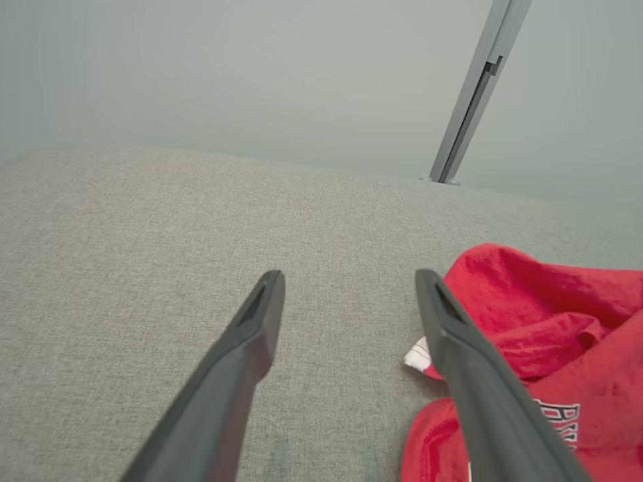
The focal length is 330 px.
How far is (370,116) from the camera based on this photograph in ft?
2.003

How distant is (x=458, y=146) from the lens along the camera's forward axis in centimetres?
66.6

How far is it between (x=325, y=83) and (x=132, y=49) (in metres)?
0.307

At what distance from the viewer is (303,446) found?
6.78 inches

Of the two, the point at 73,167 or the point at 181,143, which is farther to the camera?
the point at 181,143

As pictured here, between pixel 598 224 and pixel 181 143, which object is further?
pixel 181 143

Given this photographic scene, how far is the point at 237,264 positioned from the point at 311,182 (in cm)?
16.5

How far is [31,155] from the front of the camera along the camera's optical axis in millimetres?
377

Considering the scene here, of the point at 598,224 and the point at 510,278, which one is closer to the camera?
the point at 510,278

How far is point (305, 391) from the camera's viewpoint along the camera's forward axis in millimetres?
193

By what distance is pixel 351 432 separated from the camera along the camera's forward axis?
7.03 inches

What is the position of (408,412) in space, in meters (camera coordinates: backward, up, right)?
(-0.188, -0.100, 0.050)

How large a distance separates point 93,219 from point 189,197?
7.9 cm

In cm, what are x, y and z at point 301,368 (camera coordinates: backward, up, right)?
(-20.2, -7.7, -1.2)

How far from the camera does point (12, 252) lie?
0.258m

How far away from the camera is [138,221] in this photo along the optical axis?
29.6cm

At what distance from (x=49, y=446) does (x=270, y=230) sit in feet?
0.633

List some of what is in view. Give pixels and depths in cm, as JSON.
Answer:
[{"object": "shorts", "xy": [599, 375], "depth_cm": 14.6}]
